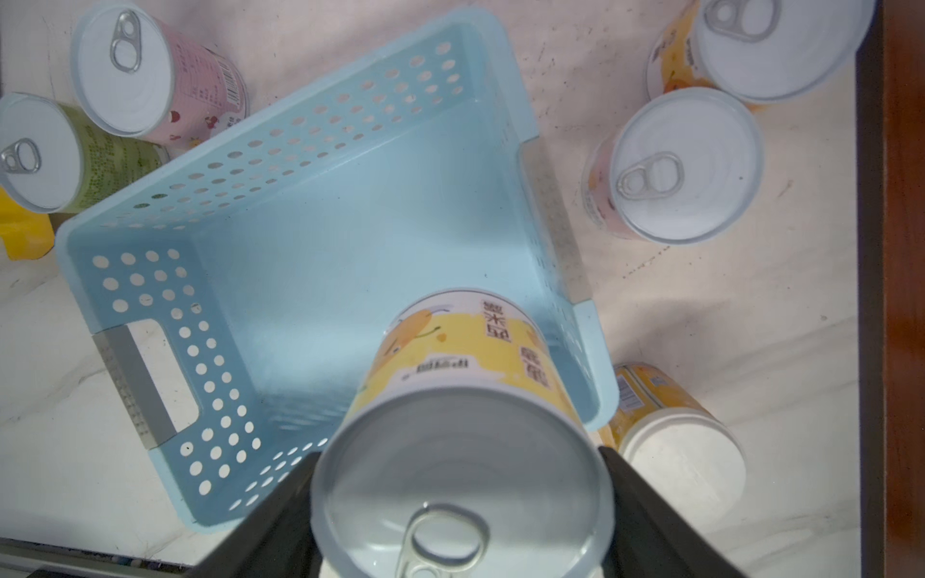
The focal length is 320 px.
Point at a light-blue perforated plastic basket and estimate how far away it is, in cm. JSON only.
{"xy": [354, 203], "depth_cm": 25.8}
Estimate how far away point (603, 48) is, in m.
0.22
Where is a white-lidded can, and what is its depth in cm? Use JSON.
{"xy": [672, 175], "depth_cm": 17.5}
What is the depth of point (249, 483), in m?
0.25
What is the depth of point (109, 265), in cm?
21.7
